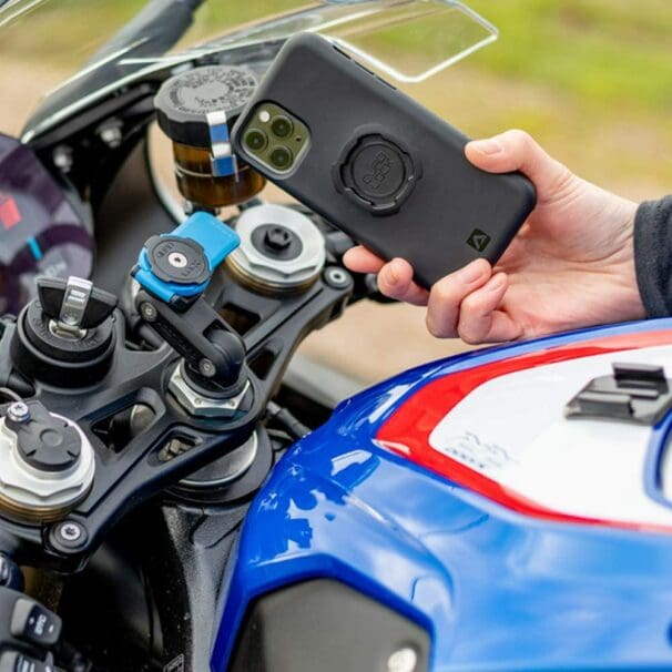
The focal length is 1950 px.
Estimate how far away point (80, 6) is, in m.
1.068
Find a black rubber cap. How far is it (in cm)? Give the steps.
Location: (202, 101)
Endpoints: (159, 124), (253, 73)
Size in pixels = √((253 − 159)² + (124 − 73)²) = 107 px
Actual size ≈ 5.5 cm
Distance from the camera = focal length × actual size / size in pixels = 1950 × 5.5 / 107 = 100.2 cm
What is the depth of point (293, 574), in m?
0.844
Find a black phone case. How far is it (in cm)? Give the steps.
Location: (386, 164)
Endpoints: (266, 73), (501, 253)
Size in pixels = √((501 − 266)² + (253 − 73)²) = 296 px
Actual size ≈ 14.9 cm
Distance from the camera = focal length × actual size / size in pixels = 1950 × 14.9 / 296 = 98.2 cm
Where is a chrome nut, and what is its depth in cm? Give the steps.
Location: (202, 400)
Endpoints: (169, 387), (237, 409)
Size in pixels = √((237 − 169)² + (409 − 387)²) = 71 px
Actual size ≈ 3.4 cm
Distance from the camera = focal length × actual size / size in pixels = 1950 × 3.4 / 71 = 93.4 cm
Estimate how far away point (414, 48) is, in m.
1.098
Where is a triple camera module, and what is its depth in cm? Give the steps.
Location: (275, 138)
Endpoints: (257, 108), (294, 164)
Size in pixels = √((294 − 257)² + (164 − 108)²) = 67 px
Actual size ≈ 3.4 cm
Distance from the camera = focal length × actual size / size in pixels = 1950 × 3.4 / 67 = 99.0 cm
